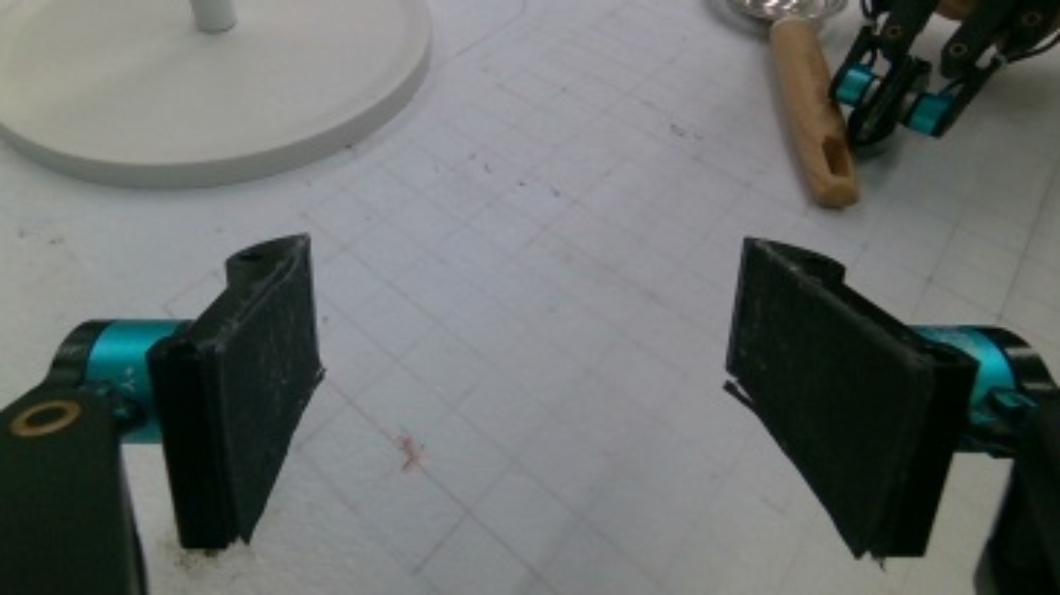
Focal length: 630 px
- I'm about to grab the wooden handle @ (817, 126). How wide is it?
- 0.8 inches
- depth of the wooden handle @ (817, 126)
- 10.5 inches
